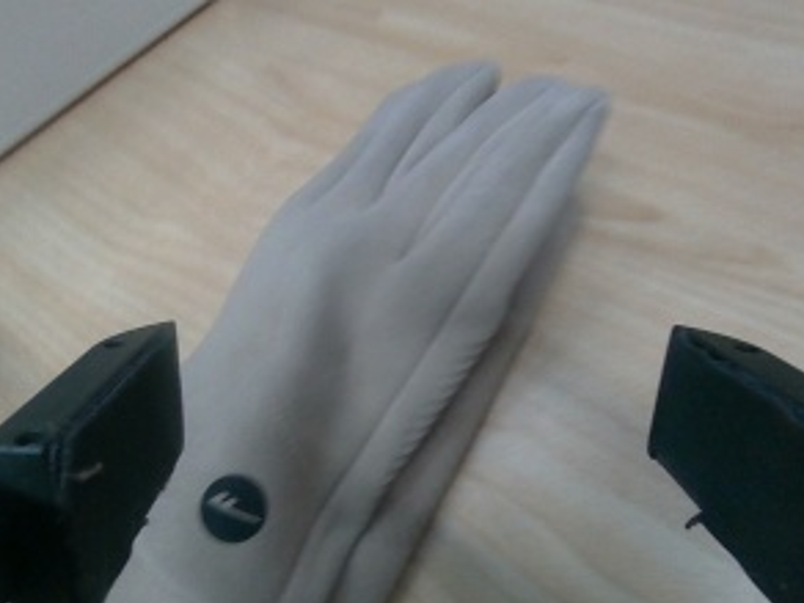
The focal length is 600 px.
Query: What does the small dark round logo measure across? I need it in centimeters. Tell me briefly.
Result: Around 1.5 centimetres across.
